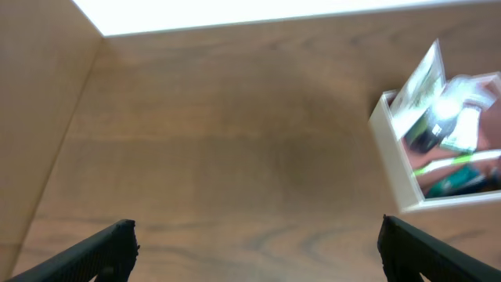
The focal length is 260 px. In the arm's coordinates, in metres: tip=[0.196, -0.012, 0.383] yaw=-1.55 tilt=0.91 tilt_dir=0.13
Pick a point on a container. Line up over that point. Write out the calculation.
Container: pixel (395, 169)
Spot straight below the gripper: (280, 255)
Error right in the picture: about 0.202 m
Error up in the picture: about 0.132 m
Picture right, in the arm's axes = (cos(yaw), sin(yaw)) = (cos(-1.55), sin(-1.55)) = (0.021, -1.000)
Picture up, in the arm's axes = (-sin(yaw), cos(yaw)) = (1.000, 0.021)
Move = error right * picture right + error up * picture up = 0.202 * (0.021, -1.000) + 0.132 * (1.000, 0.021) = (0.136, -0.199) m
Target = tip + move = (0.196, -0.012) + (0.136, -0.199) = (0.332, -0.211) m
Distance to move = sqrt(0.136^2 + (-0.199)^2) = 0.241 m
Lined up before moving (within 0.02 m)? 0.241 >= 0.02, so no
